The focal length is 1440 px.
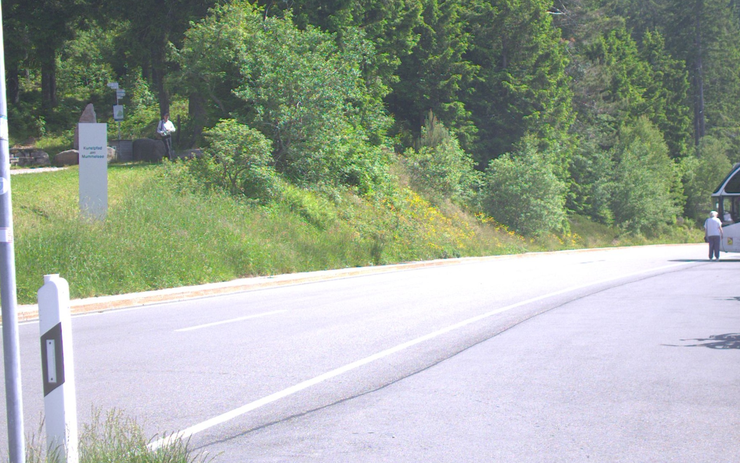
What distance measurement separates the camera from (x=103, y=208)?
1414 inches

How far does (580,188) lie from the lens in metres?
77.9

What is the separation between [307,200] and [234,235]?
25.4ft

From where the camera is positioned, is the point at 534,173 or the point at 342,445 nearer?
the point at 342,445

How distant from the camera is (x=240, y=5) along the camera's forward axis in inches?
2221

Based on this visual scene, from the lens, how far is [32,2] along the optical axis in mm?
65187

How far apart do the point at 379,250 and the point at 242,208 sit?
6.80 metres

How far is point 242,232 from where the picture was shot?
3836 centimetres

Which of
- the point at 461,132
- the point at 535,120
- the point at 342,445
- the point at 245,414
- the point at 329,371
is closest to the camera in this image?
the point at 342,445

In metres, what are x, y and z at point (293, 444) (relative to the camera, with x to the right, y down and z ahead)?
(-0.48, 1.33, 9.12)

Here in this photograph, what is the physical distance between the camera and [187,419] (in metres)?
10.2

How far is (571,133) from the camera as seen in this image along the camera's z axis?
76.3 m

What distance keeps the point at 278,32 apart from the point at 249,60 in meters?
3.52

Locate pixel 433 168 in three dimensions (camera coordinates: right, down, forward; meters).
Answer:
(2.75, -2.72, 62.95)

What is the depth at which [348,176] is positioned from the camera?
2096 inches

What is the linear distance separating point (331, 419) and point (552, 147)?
65.5 metres

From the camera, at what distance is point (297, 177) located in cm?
4932

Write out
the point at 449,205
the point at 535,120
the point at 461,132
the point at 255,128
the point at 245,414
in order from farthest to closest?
the point at 535,120
the point at 461,132
the point at 449,205
the point at 255,128
the point at 245,414

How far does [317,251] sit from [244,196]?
2.88 metres

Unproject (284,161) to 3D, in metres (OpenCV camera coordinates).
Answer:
(-2.94, -2.38, 49.56)

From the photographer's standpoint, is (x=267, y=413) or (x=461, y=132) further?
(x=461, y=132)

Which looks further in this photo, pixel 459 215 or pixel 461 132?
pixel 461 132

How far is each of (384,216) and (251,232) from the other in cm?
1306
